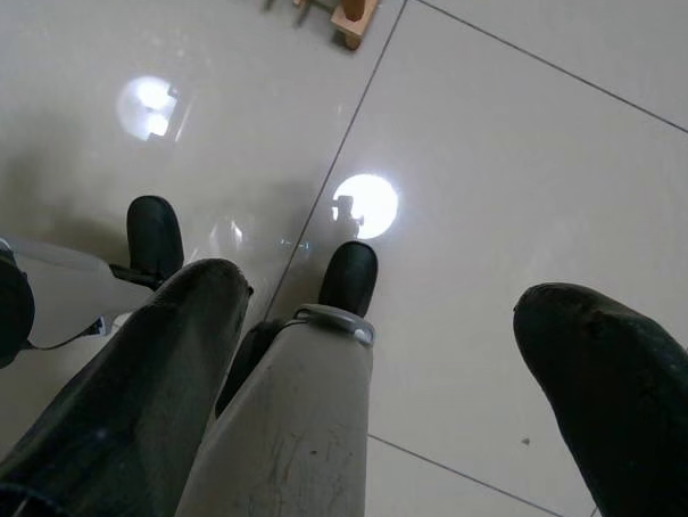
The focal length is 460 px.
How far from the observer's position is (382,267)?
67.0 centimetres

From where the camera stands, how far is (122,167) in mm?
655

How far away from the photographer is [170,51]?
2.082ft

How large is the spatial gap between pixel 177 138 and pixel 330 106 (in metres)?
0.22

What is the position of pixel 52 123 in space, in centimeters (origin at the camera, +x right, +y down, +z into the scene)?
(-40.7, -18.8, 65.0)

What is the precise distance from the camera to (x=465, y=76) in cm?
63.8

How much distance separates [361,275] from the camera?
0.64 m

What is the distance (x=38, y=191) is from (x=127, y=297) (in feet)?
0.95

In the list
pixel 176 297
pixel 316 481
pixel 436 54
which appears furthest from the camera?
pixel 436 54

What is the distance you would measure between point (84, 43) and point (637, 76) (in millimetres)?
758

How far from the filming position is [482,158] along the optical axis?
2.134ft

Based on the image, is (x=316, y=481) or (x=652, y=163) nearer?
(x=316, y=481)

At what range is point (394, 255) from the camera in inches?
26.30

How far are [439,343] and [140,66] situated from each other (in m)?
0.57

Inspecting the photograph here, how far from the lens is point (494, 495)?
71.1 centimetres

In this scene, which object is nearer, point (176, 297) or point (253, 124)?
point (176, 297)

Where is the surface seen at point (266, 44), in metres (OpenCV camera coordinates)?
(-0.106, -0.291, 0.632)

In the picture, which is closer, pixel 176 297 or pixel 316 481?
pixel 176 297

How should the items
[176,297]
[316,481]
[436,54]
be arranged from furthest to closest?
[436,54] > [316,481] > [176,297]

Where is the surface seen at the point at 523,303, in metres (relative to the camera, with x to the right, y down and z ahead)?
(0.040, 0.010, 0.105)

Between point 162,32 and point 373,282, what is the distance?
0.45 metres

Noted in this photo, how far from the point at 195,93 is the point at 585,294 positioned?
652mm

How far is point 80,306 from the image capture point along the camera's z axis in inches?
16.65
